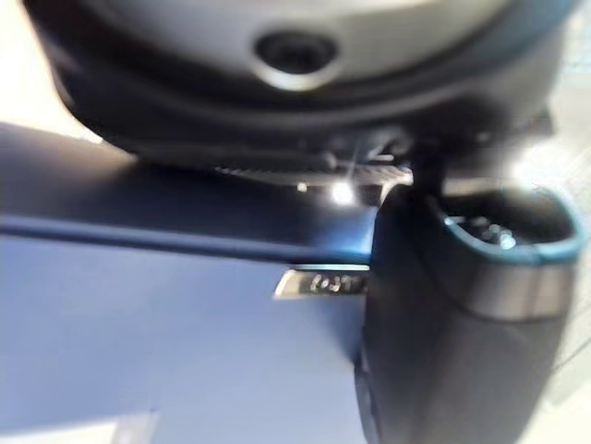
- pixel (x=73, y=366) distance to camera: 6.8 cm.
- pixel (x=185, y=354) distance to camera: 7.3 cm.
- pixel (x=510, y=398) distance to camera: 5.2 cm.
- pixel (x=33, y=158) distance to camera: 6.2 cm.
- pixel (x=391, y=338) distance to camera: 6.2 cm.
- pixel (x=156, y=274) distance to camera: 6.1 cm.
